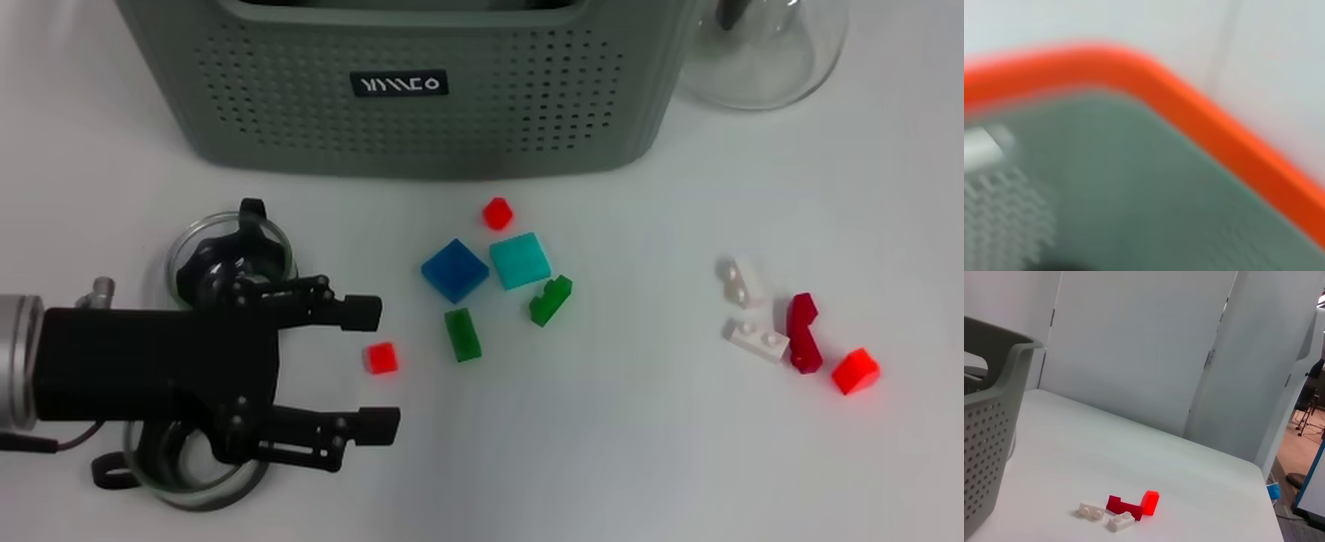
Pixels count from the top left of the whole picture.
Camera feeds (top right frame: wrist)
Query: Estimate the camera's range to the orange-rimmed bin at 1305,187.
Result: 0.352m
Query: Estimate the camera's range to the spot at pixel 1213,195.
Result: 0.389m
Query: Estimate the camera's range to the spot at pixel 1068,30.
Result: 0.498m
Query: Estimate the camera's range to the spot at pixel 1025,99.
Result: 0.386m
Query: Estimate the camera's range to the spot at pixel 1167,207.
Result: 0.421m
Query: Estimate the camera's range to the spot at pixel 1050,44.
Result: 0.520m
